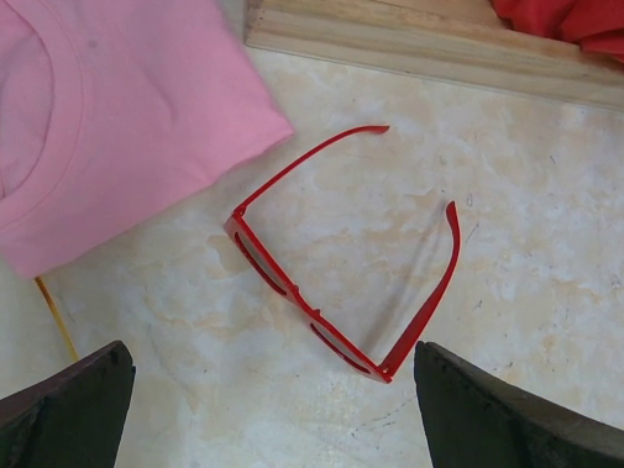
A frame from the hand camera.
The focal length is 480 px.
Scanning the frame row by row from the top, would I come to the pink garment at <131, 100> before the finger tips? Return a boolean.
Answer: true
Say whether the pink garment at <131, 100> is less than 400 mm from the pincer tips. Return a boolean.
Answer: true
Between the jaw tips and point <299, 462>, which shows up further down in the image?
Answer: point <299, 462>
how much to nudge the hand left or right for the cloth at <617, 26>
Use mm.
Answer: right by 225 mm
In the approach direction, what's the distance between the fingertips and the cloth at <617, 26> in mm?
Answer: roughly 259 mm
